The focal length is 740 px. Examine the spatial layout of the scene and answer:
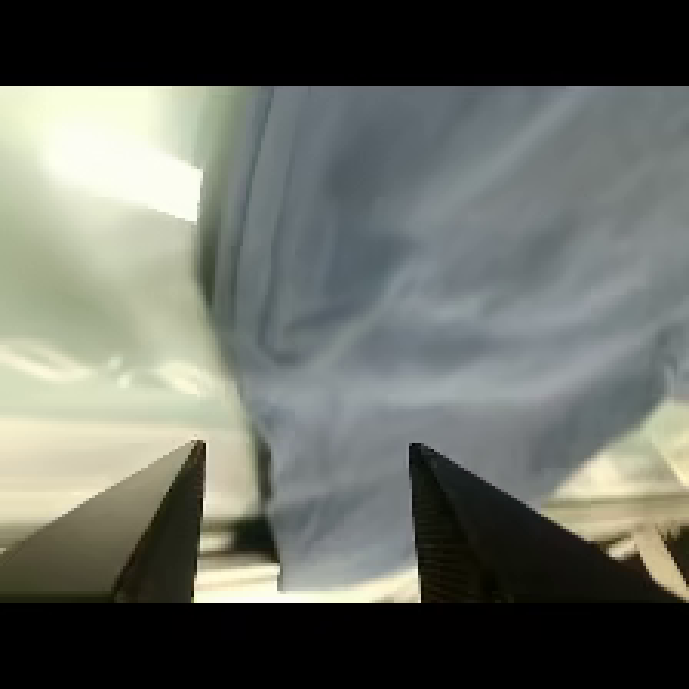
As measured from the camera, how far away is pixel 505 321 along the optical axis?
0.738 feet

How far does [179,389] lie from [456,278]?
0.253ft

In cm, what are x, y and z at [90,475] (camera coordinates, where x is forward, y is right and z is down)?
(20.5, -6.4, 3.3)

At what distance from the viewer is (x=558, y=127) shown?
6.34 inches

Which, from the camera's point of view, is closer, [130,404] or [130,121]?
[130,121]

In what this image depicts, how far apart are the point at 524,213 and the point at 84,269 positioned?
10.5 centimetres

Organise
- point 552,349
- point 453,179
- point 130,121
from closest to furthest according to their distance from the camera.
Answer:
point 130,121
point 453,179
point 552,349

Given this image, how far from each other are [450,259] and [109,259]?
86mm

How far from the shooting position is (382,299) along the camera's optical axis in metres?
0.189

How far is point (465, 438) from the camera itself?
0.292 metres

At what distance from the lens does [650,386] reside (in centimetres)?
32.9

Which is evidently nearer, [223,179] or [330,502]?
[223,179]

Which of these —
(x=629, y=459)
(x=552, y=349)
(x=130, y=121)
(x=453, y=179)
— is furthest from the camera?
(x=629, y=459)

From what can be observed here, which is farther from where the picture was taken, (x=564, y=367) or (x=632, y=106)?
(x=564, y=367)

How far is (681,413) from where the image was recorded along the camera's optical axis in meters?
0.384

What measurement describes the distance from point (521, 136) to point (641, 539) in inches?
20.01

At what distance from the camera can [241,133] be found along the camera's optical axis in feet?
0.425

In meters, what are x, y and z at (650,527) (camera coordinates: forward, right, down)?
(0.576, 0.257, 0.134)

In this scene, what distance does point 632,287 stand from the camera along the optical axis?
24.0cm

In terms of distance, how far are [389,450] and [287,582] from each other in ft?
0.404

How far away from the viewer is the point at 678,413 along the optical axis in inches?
15.06

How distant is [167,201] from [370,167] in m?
0.041

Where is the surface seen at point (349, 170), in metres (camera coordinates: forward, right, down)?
(0.147, 0.006, -0.037)
